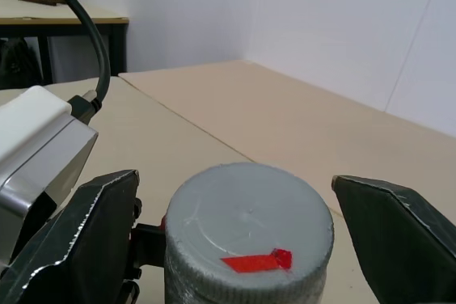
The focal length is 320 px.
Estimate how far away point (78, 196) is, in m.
0.073
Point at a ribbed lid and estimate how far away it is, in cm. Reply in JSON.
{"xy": [249, 235], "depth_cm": 7.7}
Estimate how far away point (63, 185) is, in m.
0.112
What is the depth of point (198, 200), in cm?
8.6
